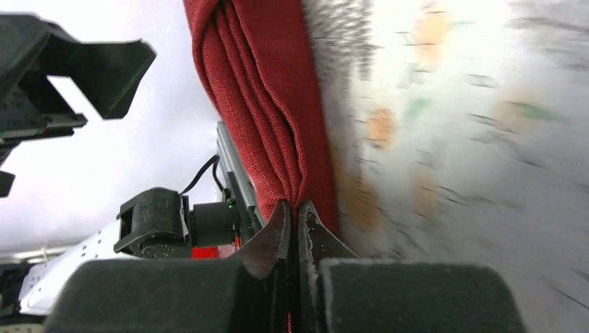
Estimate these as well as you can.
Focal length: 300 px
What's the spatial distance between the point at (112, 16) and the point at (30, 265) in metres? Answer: 0.425 m
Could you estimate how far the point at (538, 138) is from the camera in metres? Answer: 0.074 m
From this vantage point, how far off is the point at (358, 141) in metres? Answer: 0.149 m
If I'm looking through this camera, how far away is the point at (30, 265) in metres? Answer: 0.447 m
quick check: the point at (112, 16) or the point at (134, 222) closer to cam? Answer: the point at (134, 222)
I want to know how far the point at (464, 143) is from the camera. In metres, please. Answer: 0.094 m
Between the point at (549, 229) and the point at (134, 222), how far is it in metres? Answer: 0.397 m
